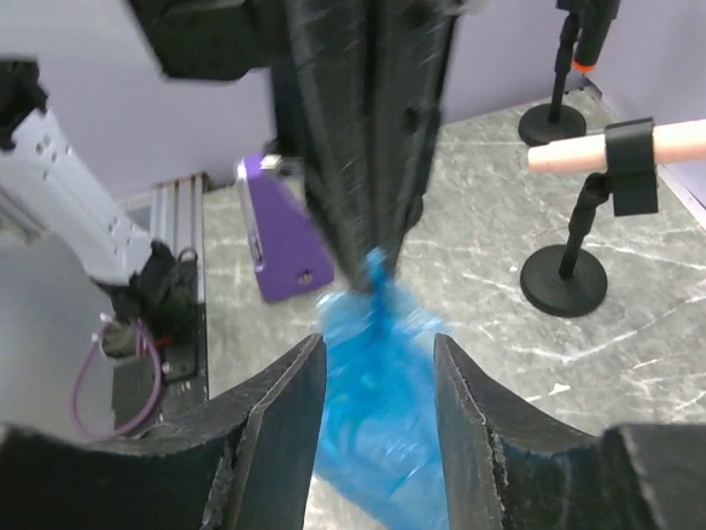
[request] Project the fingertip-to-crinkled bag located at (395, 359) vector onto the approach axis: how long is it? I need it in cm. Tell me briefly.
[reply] Looks like 1.7 cm.
